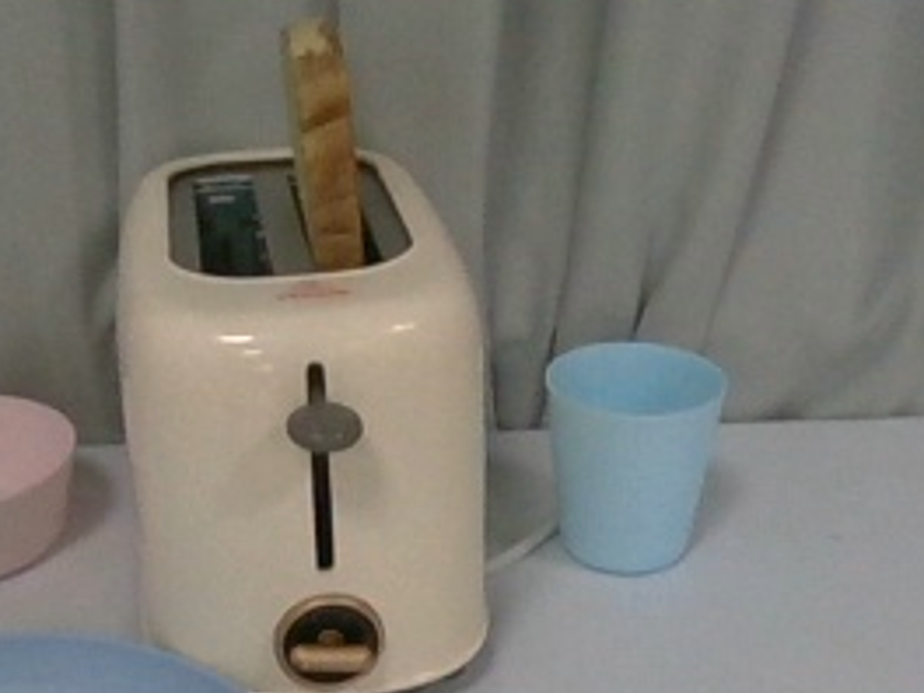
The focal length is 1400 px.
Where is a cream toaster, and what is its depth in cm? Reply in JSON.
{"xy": [302, 404], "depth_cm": 46.4}
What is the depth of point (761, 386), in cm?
72.6
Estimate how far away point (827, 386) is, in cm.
72.9
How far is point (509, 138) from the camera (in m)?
0.64
